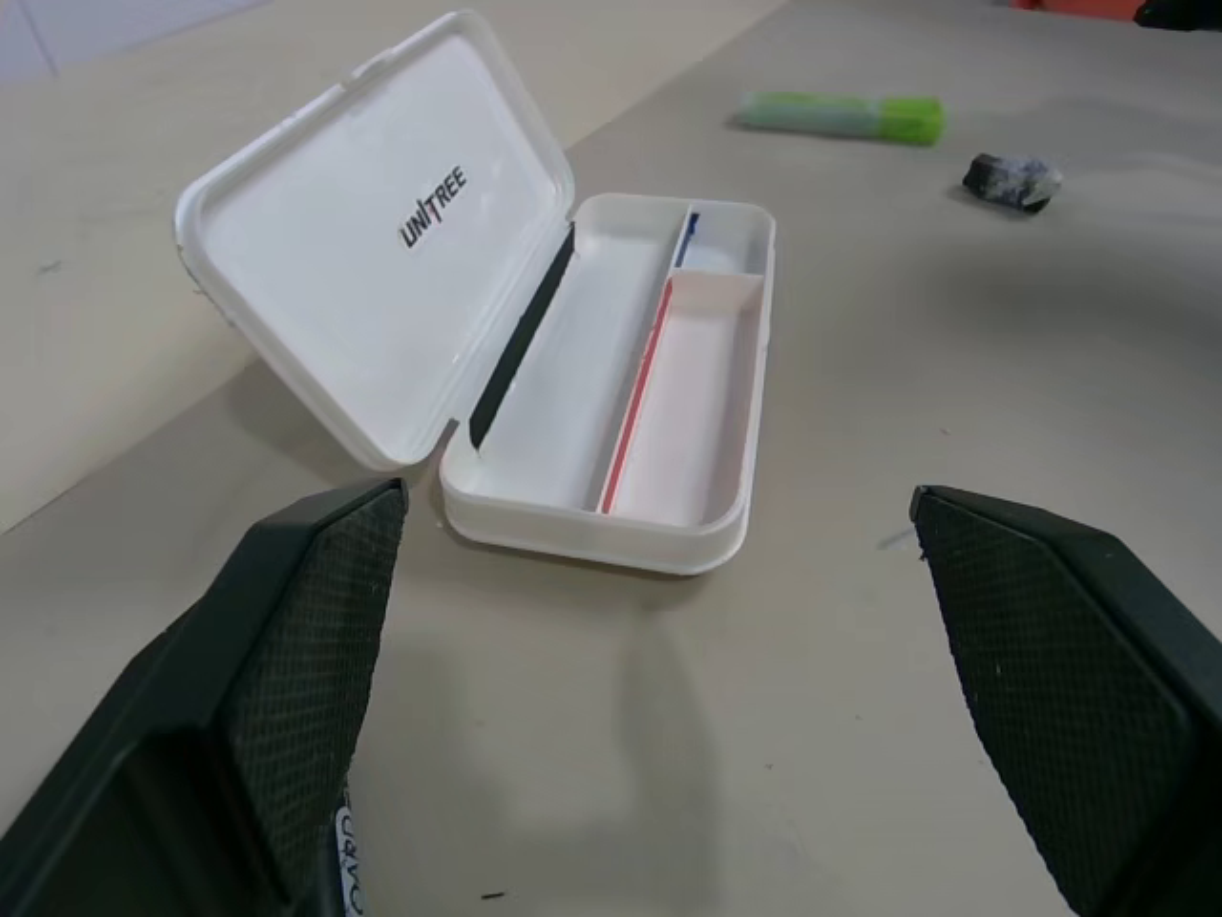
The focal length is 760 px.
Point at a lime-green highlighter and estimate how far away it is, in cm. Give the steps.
Location: (842, 115)
Endpoints: (737, 113), (944, 122)
Apparent size = √((944 − 737)² + (122 − 113)²) = 207 px
Physical size ≈ 11.8 cm
Depth = focal length × physical size ÷ apparent size = 760 × 11.8 ÷ 207 = 43.3 cm
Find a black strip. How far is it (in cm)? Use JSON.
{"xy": [520, 342], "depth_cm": 27.0}
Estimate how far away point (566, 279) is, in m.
0.317
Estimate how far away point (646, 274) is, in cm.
31.8
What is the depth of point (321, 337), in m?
0.188
